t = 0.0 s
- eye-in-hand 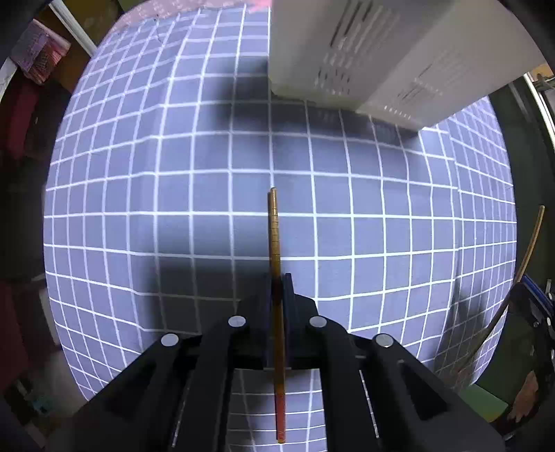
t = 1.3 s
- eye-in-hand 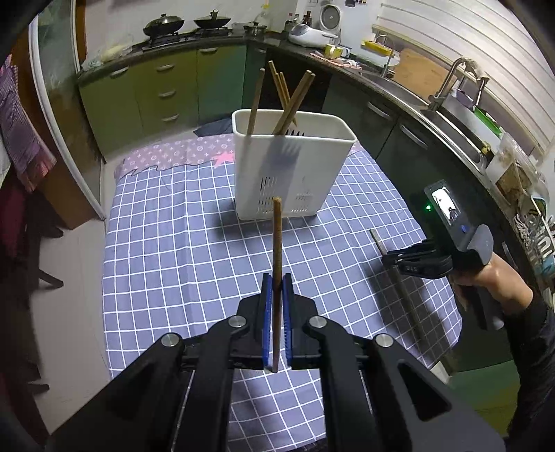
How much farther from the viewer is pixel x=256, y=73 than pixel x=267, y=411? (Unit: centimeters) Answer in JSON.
{"estimate_cm": 109.1}
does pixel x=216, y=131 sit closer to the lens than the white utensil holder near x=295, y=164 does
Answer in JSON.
{"estimate": false}
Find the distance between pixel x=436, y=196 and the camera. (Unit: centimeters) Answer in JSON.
{"estimate_cm": 19.8}
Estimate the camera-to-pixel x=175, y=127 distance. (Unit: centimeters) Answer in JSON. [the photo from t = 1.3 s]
{"estimate_cm": 149.3}
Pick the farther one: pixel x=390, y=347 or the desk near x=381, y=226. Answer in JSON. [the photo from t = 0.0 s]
{"estimate": "desk near x=381, y=226"}
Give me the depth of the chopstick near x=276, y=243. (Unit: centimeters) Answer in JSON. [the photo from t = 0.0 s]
{"estimate_cm": 12.5}
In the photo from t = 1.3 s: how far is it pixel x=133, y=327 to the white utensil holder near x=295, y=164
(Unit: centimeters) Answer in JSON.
{"estimate_cm": 29.7}
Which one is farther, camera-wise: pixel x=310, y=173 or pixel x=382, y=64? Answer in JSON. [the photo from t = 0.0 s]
{"estimate": "pixel x=310, y=173"}
